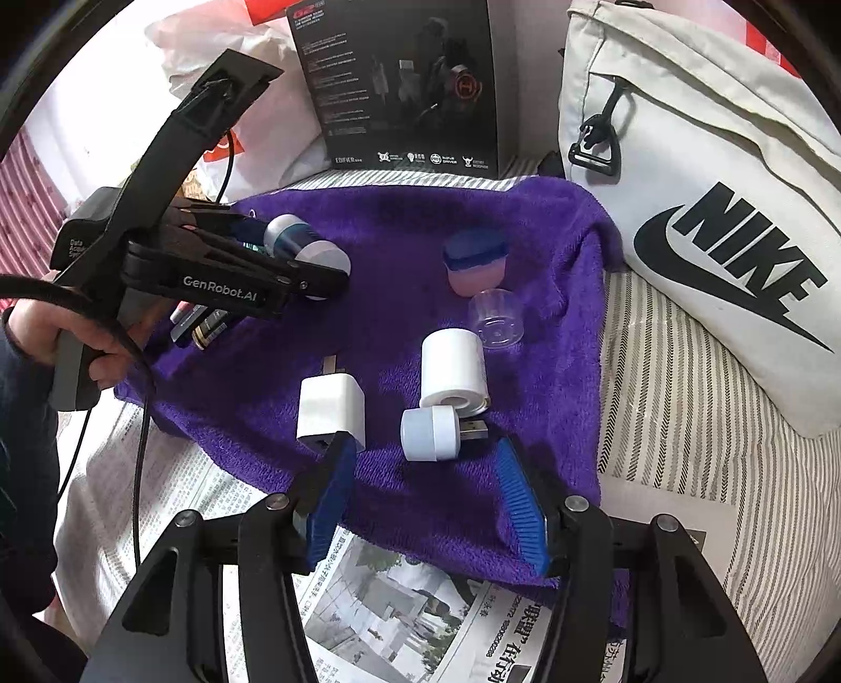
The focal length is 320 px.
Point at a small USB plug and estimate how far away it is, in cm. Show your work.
Position in the image: (431, 434)
Edges: (400, 435), (488, 430)
Size in pixels = √((488 − 400)² + (435 − 430)²) = 88 px
Actual size ≈ 3.5 cm
Depth = focal length × actual size / size in pixels = 320 × 3.5 / 88 = 12.7 cm
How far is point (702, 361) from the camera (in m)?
0.146
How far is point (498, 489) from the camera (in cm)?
12.3
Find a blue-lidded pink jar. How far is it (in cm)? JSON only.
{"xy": [475, 260], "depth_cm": 16.3}
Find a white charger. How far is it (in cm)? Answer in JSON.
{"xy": [331, 413], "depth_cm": 12.8}
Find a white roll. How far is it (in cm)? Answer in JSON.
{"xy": [452, 371], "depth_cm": 12.9}
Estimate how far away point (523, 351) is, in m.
0.158
